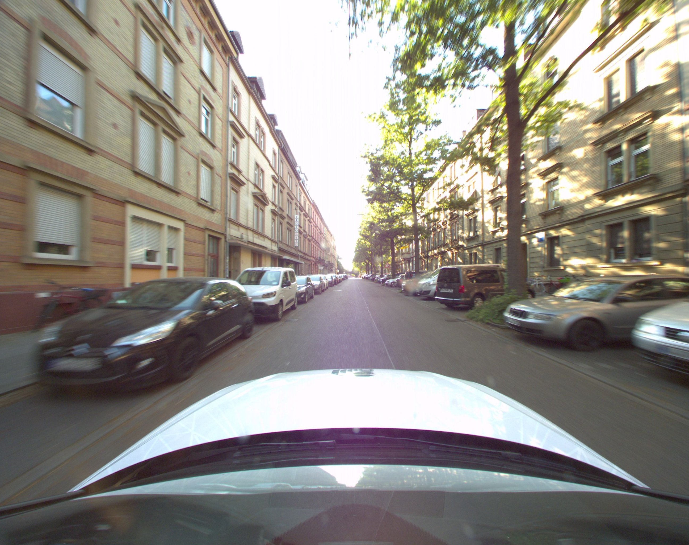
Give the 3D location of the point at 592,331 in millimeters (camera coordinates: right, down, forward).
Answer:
(4768, 1174, 5052)

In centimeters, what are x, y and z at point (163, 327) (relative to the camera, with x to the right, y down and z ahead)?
(-245, 73, 340)

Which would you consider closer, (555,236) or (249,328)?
(249,328)

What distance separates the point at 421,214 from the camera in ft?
74.7

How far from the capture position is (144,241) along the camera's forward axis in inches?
388

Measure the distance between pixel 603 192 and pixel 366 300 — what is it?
40.6ft

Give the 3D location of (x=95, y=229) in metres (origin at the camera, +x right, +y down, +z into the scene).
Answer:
(-7.72, -1.25, 7.84)

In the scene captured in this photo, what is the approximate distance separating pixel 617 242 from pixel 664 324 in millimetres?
11650

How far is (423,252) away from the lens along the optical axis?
43959 mm

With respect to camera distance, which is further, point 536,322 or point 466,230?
point 466,230

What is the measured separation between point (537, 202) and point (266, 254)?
69.0 ft

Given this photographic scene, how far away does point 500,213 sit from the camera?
21.4 meters

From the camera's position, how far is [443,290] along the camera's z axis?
11041 millimetres

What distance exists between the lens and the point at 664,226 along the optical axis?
32.4 feet

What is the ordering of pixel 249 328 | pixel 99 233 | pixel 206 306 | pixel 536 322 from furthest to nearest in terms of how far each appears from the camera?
pixel 99 233
pixel 249 328
pixel 536 322
pixel 206 306

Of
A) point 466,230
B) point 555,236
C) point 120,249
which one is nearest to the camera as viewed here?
point 120,249

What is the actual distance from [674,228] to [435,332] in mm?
10714

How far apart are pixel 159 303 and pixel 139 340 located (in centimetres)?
99

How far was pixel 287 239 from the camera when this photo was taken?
31100 millimetres

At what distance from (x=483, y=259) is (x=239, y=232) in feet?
68.2

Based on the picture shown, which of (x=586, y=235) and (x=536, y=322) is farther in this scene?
(x=586, y=235)

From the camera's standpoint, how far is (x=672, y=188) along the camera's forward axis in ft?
31.5

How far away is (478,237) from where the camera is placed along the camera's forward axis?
2451 cm
